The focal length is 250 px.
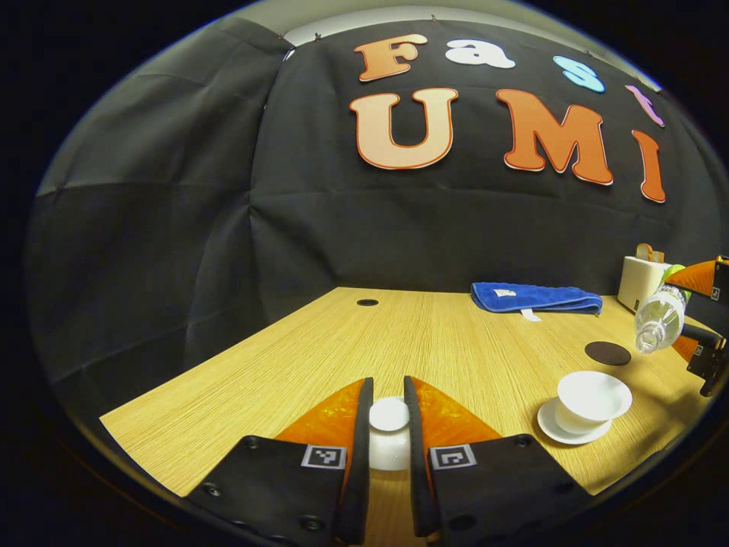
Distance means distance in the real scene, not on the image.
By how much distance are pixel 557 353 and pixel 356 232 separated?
624mm

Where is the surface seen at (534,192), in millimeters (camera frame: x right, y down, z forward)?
(468, -264, 521)

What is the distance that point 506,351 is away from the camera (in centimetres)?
34.4

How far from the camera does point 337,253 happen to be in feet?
2.485

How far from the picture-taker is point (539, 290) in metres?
0.562

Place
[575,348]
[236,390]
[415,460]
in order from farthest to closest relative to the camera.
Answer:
[575,348], [236,390], [415,460]

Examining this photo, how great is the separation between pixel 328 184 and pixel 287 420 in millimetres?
682

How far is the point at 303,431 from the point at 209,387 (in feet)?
0.829

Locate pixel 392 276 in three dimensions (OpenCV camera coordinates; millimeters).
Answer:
(85, 12, 745)

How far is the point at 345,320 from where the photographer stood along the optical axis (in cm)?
52.2

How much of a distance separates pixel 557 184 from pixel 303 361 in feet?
2.560

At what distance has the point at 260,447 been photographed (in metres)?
0.062

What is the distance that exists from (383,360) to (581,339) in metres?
0.399

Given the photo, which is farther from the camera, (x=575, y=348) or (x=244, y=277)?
(x=244, y=277)

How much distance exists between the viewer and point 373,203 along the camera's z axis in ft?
2.225

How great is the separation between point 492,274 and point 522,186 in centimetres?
31.2

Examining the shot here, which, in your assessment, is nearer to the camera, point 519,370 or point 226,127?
point 519,370

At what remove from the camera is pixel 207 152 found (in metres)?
0.468

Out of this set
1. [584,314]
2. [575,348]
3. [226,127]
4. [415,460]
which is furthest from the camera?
[226,127]

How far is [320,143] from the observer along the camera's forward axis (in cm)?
65.1

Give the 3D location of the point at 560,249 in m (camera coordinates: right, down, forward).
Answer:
(0.573, -0.086, 0.541)

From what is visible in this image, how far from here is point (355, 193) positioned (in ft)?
2.229

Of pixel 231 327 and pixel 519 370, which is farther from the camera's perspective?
pixel 231 327
